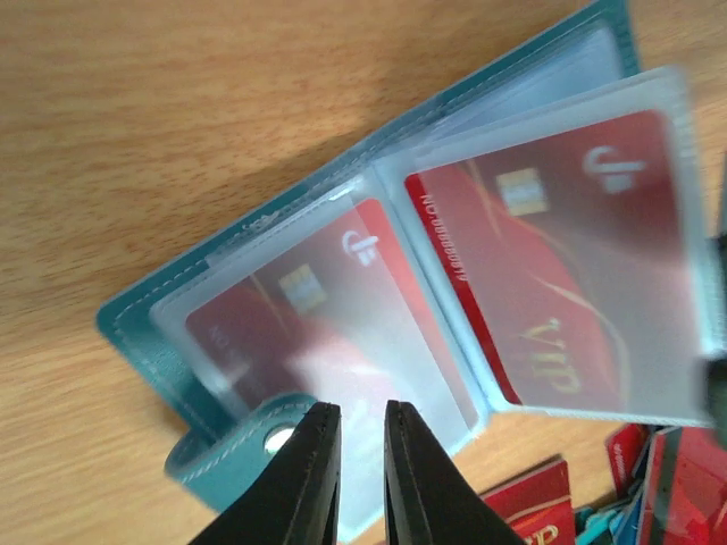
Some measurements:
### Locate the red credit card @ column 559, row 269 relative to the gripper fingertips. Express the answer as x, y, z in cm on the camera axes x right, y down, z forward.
[4.5, -3.4, 0.6]

